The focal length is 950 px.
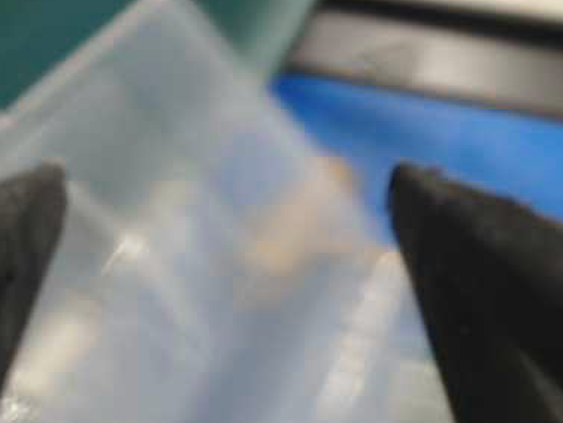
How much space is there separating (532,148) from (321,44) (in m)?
0.214

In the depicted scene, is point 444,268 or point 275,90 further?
point 275,90

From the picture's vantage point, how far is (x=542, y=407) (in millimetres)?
132

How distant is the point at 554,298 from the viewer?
10.1 centimetres

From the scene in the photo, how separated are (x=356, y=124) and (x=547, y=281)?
0.590m

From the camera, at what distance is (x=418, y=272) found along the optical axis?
0.151 metres

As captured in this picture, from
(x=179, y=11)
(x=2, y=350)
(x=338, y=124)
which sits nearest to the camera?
(x=2, y=350)

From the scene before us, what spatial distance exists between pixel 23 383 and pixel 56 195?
0.844 feet

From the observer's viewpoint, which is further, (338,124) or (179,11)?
(338,124)

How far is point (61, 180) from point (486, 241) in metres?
0.076

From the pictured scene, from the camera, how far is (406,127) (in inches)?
27.08

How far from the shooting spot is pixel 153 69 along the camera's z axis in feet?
1.509

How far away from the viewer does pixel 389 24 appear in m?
0.824

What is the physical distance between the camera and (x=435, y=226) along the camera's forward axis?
140 millimetres

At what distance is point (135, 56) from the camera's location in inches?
17.63

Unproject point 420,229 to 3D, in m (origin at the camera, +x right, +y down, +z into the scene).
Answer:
(0.021, 0.003, 0.148)

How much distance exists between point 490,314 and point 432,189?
0.096 feet

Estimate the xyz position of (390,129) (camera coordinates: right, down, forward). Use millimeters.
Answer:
(78, -59, 686)

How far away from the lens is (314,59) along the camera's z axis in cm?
77.3

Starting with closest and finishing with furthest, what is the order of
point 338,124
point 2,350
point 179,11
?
point 2,350
point 179,11
point 338,124

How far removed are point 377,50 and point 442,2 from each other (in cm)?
8.4

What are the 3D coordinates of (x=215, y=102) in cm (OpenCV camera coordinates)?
(-3.3, -5.6, 48.2)
